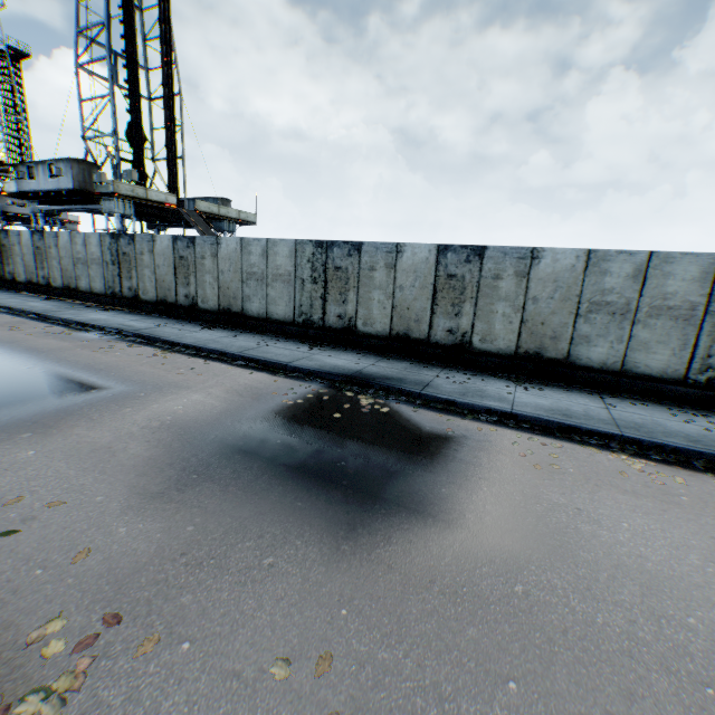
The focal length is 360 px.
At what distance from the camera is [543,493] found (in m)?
4.86

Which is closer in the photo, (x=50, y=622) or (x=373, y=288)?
(x=50, y=622)

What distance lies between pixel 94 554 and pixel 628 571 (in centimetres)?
525

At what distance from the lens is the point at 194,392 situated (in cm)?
762

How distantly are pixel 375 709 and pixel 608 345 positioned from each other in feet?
30.4

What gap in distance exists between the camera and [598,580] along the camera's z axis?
349 centimetres

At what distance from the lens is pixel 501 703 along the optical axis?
2.42 meters

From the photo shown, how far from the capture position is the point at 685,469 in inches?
227

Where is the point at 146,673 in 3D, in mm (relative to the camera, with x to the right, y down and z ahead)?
(-1445, 2166, 2453)

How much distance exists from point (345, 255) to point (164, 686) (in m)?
10.6

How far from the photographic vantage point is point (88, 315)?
14.7 metres

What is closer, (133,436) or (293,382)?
(133,436)

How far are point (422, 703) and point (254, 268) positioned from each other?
12846 millimetres

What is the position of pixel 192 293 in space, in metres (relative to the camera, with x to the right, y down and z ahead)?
(-6.81, -2.65, 14.77)

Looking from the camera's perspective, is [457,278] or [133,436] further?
[457,278]

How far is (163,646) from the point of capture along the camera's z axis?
104 inches

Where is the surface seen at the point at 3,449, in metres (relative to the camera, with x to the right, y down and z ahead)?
(-4.96, 1.29, 5.01)

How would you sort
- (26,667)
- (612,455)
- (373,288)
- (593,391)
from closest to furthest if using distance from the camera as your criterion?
(26,667) < (612,455) < (593,391) < (373,288)

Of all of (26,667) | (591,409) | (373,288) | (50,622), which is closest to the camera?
(26,667)

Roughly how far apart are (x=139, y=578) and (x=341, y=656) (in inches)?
75.1

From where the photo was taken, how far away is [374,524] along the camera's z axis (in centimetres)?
404

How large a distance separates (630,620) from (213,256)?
582 inches

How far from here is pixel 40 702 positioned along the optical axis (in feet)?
7.40
